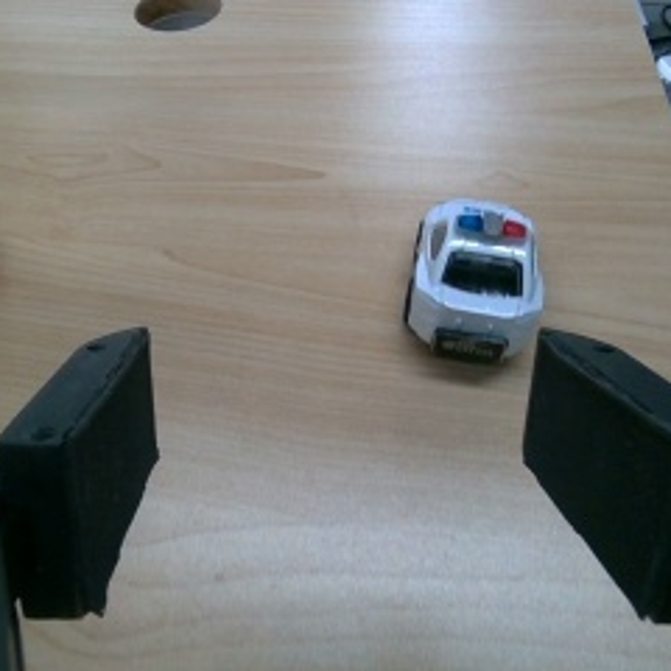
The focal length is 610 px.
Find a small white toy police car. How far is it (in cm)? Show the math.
Location: (473, 289)
Edge pixels: (414, 268), (543, 292)
Span in pixels = √((543 − 414)² + (292 − 268)²) = 131 px
Real span ≈ 4.0 cm
Distance = focal length × real span ÷ span in pixels = 610 × 4.0 ÷ 131 = 18.6 cm
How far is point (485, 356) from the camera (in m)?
0.19
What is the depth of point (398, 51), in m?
0.31
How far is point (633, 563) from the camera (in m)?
0.07
